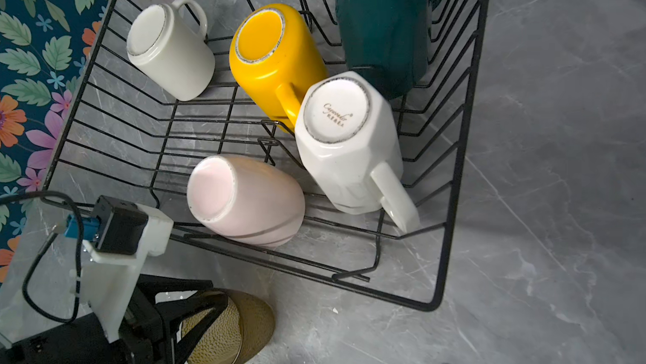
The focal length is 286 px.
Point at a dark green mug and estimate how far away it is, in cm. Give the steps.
Pixel: (381, 26)
Edge pixels: (339, 34), (429, 34)
Apparent span = 429 − 339 = 90 px
Actual span ≈ 7.6 cm
Distance from the camera = focal length × actual span / apparent span = 286 × 7.6 / 90 = 24.2 cm
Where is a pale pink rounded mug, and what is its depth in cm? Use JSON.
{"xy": [248, 208], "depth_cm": 23.9}
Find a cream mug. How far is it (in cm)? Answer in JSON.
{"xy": [168, 53], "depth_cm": 35.5}
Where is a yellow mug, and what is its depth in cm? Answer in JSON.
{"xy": [271, 57], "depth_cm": 24.5}
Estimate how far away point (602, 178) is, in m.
0.240
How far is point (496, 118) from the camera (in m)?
0.282
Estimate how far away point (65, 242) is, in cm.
51.4
